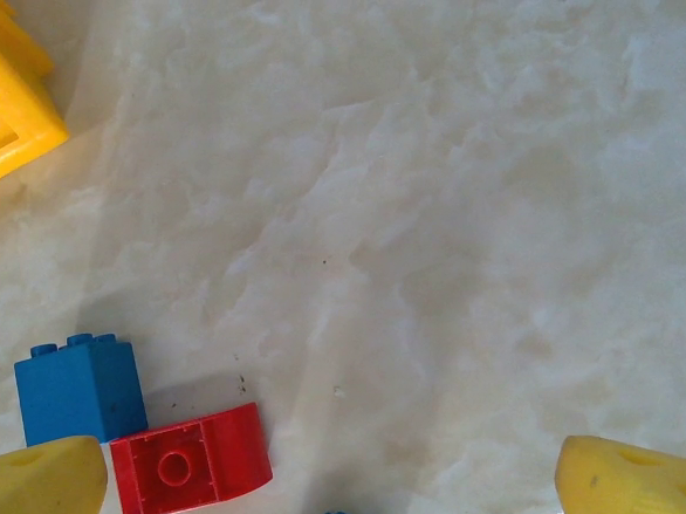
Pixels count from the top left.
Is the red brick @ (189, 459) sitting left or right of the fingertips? left
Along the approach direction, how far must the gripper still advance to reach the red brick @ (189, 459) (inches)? 2.4
